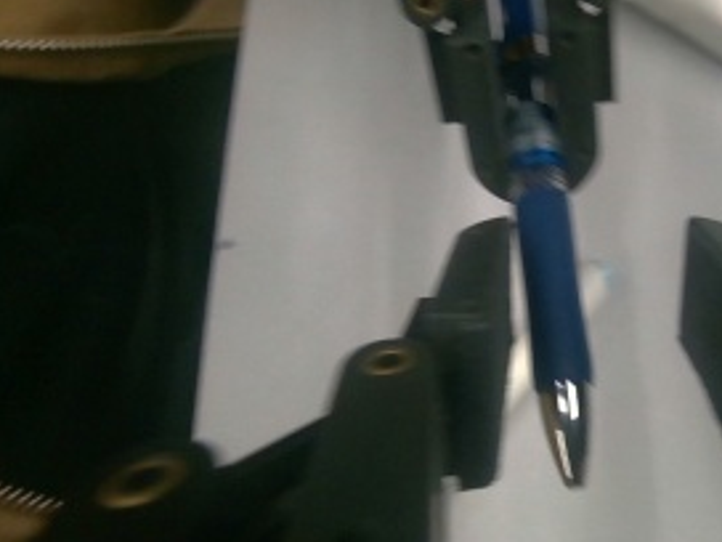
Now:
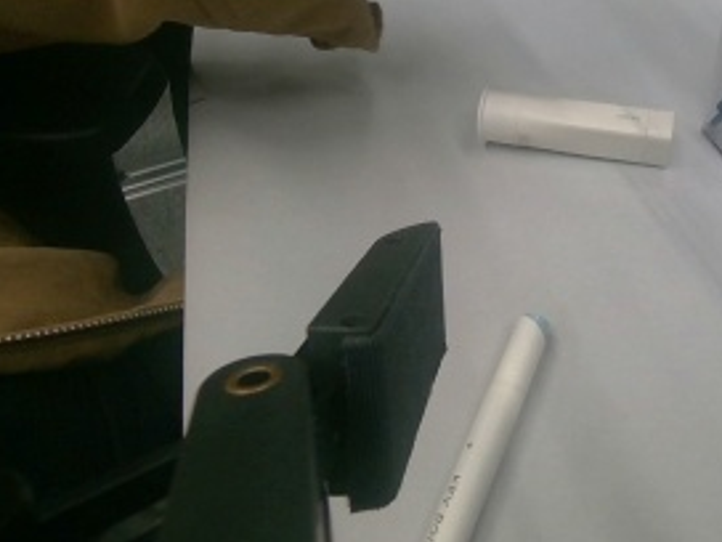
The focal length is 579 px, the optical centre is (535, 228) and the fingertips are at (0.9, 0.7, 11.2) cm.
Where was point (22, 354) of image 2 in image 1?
[51, 63]
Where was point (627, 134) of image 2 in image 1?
out of view
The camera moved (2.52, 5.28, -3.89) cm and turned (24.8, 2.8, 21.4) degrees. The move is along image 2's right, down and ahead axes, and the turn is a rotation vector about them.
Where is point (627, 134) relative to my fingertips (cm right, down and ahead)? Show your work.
Same point in image 1: out of view, so can't triangulate
Depth by eye ≈ 25.7 cm
Right of the camera = (x − centre x) × depth / focal length = (627 − 535) × 25.7 / 579 = 4.1 cm
Down from the camera = (y − centre y) × depth / focal length = (134 − 228) × 25.7 / 579 = -4.2 cm
From the fingertips = (right, down, depth) − fingertips = (4.1, -4.2, 25.7) − (0.9, 0.7, 11.2) = (3.2, -4.9, 14.5) cm
Between the fingers? no
